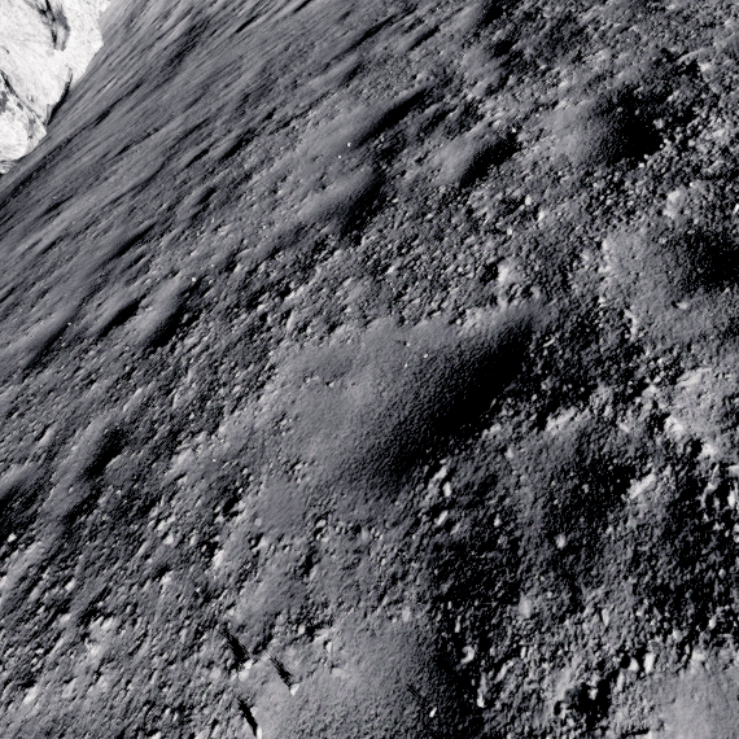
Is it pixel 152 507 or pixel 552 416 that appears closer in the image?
pixel 552 416

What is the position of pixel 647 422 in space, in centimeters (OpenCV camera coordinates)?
(119, 23, 177)

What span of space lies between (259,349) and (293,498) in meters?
1.36

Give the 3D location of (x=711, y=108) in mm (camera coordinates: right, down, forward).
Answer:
(2275, -1734, 2823)

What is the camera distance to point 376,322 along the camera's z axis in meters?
2.87

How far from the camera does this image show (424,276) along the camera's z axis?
2959 millimetres

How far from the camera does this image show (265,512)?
2281 mm

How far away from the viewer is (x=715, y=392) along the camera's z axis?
5.70 ft

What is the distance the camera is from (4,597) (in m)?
2.70

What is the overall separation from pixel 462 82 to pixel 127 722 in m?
6.03

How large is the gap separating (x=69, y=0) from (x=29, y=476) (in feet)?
114

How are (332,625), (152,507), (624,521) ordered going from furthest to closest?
(152,507) → (332,625) → (624,521)

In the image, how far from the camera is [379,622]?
172 centimetres

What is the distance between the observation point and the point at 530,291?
2.48 m

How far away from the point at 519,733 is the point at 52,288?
7.55 meters

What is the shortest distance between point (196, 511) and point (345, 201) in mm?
3105

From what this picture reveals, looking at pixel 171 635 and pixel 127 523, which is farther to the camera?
pixel 127 523

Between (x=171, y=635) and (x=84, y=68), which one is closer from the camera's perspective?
(x=171, y=635)

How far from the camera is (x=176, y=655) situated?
6.51ft

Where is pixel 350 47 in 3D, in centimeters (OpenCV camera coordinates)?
(-34, -574, 761)

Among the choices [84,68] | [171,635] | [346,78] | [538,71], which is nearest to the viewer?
[171,635]

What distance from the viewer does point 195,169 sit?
22.9 ft

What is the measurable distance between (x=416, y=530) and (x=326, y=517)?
1.63 ft
